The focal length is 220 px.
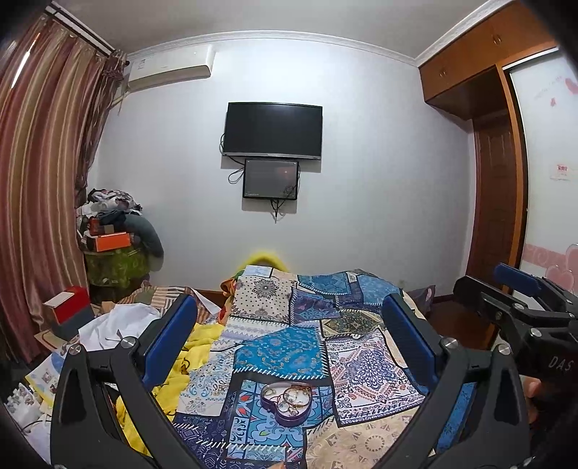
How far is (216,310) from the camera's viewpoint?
1.085 meters

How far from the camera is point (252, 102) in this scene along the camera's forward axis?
4.858 ft

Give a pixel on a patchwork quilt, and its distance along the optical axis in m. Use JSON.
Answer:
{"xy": [285, 350], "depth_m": 0.514}

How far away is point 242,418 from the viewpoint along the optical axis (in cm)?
29.2

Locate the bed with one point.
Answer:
(361, 443)

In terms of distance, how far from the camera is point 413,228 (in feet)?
5.838

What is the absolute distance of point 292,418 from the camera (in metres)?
0.279

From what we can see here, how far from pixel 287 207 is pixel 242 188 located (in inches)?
14.71

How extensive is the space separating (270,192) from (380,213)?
3.031 ft

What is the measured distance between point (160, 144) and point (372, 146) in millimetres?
1781

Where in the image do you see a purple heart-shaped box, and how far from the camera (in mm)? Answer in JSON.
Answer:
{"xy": [287, 399], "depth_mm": 332}

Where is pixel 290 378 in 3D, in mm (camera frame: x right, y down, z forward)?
(2, 328, 422)

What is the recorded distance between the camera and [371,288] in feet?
3.214

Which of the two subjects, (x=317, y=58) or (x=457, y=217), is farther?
(x=457, y=217)

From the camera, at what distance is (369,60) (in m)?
1.527

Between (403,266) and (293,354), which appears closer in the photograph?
(293,354)

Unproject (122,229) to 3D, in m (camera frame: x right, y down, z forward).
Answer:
(-1.209, -0.019, 1.269)

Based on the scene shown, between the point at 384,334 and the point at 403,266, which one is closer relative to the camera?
the point at 384,334

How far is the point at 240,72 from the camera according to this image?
1492mm

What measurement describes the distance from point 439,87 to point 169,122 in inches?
94.60
